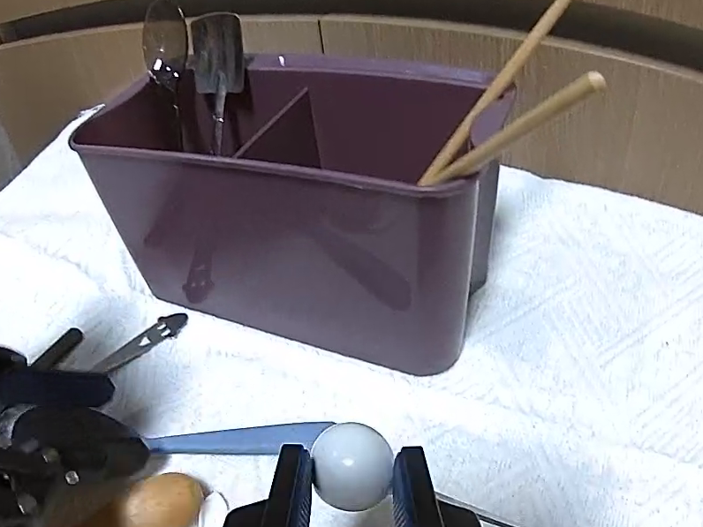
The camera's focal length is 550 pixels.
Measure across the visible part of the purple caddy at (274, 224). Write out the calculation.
True size ≈ 13.0 cm
Opposite edges: (260, 330), (299, 55)
Size in the image = √((299 - 260)² + (330 - 55)²) = 278 px
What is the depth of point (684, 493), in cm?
18.1
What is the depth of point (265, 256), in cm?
21.2
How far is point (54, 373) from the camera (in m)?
0.204
